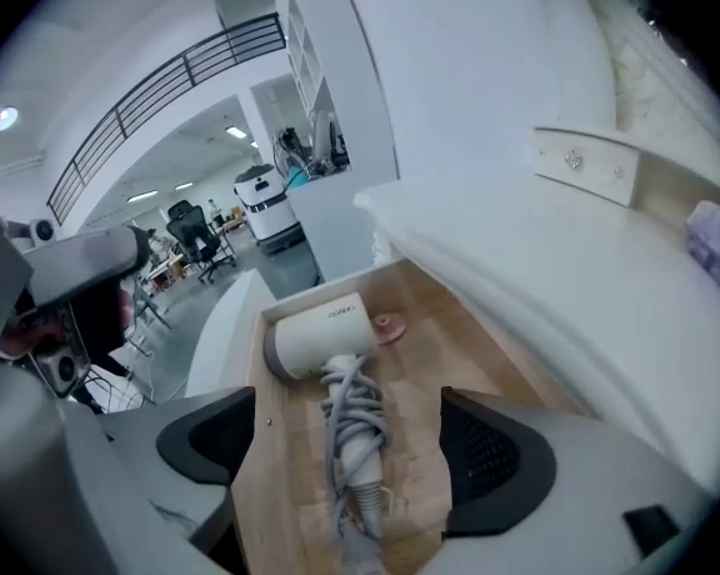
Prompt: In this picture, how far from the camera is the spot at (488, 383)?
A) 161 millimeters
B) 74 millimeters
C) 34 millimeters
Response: A

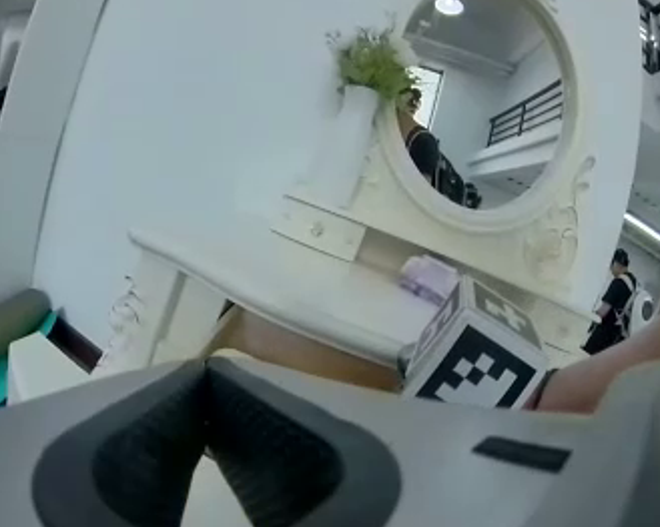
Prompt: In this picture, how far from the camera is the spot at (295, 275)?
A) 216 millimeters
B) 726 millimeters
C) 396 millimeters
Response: C

